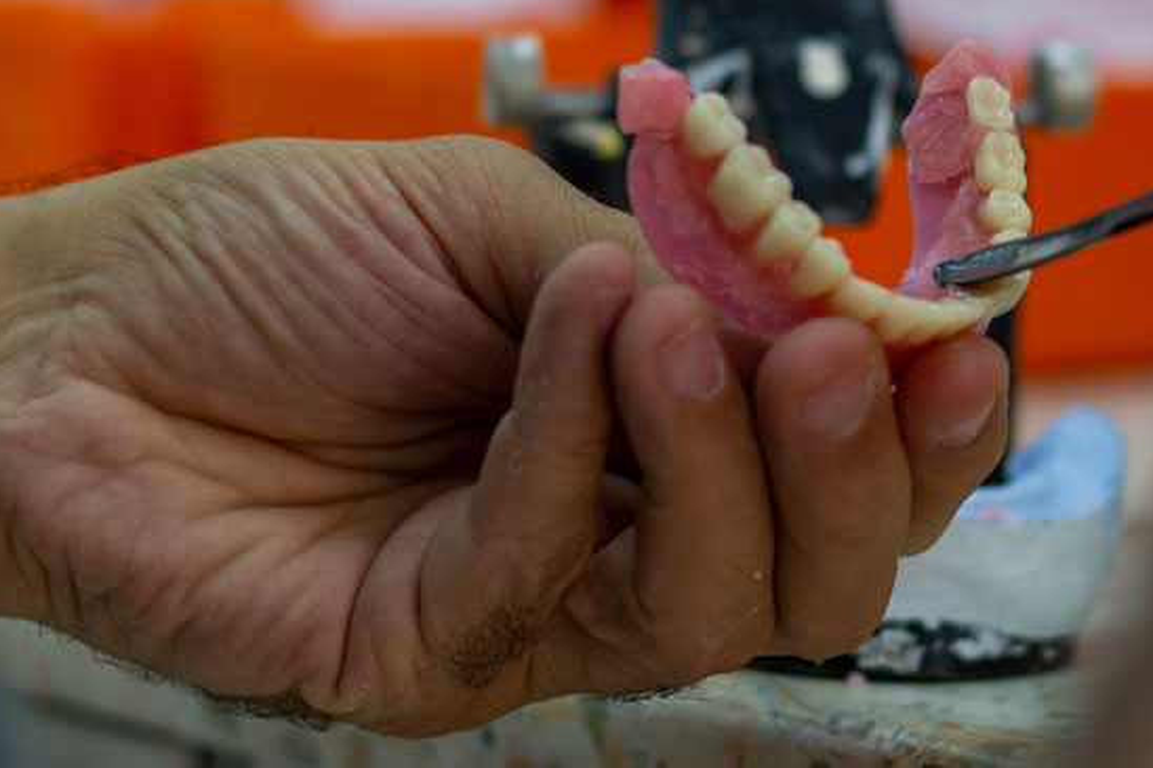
Q1. the depth at the denture at pixel 787,240? A rough figure will do.
A1. 16 in

Q2. Checking: how far is point 148,573 from point 701,230? A rough figure will do.
A2. 5 in

Q3. camera to the pink acrylic denture base at pixel 733,257 distance pls
A rough figure will do.
A3. 17 in

Q4. What's the depth of point 855,419 in this frame? A rough figure will do.
A4. 16 in

Q5. Judge whether point 148,573 lies more than 9 in away from the camera. Return a boolean.
A5. true

